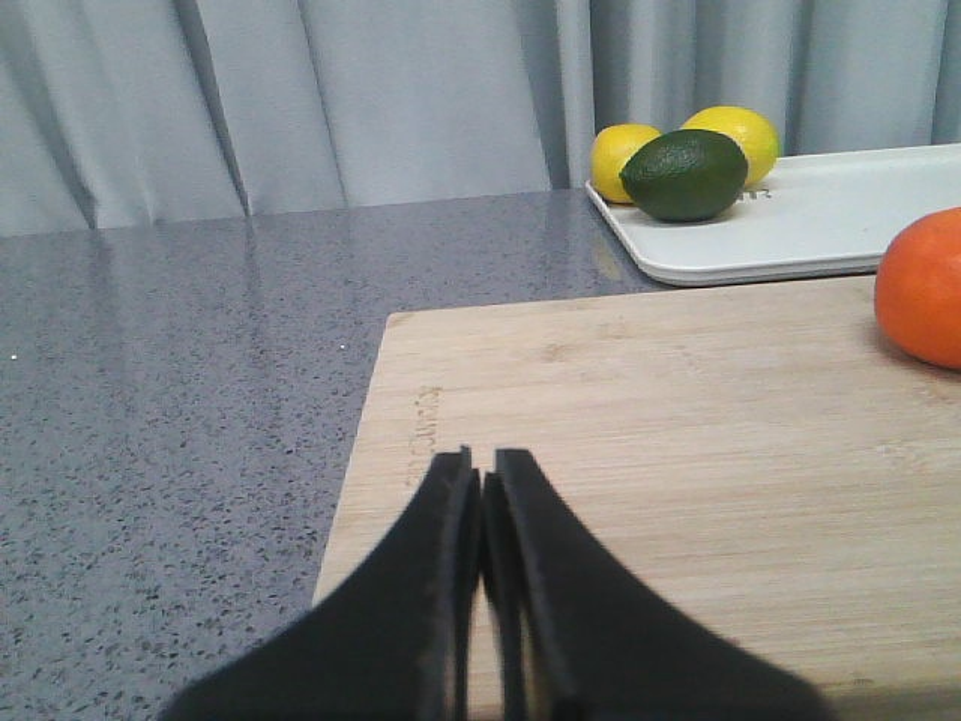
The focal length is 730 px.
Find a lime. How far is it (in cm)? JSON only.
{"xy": [685, 176], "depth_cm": 50.9}
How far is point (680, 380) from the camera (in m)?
0.300
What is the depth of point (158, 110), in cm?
63.6
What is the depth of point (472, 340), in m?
0.350
